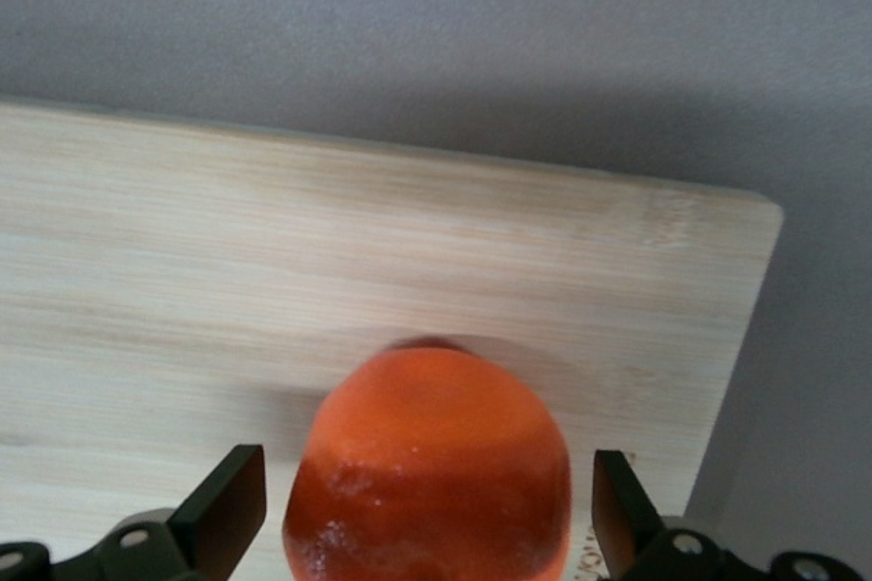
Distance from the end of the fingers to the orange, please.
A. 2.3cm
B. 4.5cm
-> B
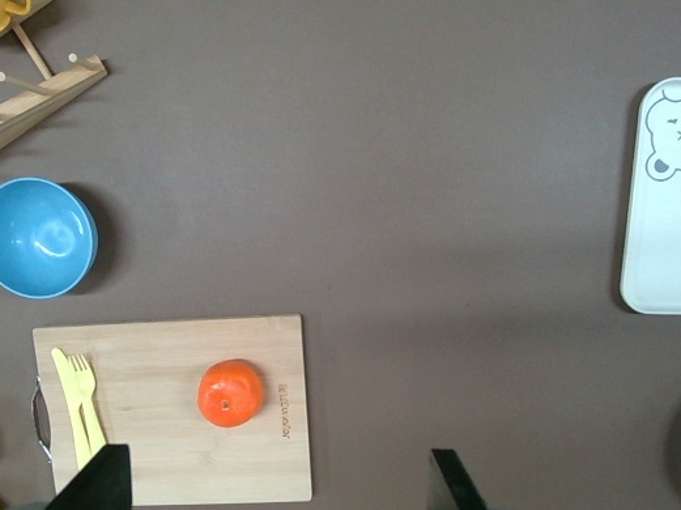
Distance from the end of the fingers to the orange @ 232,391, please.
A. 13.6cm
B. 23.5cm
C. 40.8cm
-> C
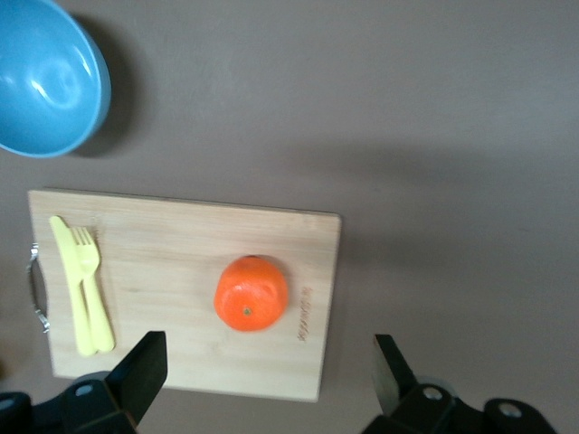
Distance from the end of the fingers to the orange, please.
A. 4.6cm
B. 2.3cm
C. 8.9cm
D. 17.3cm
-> D
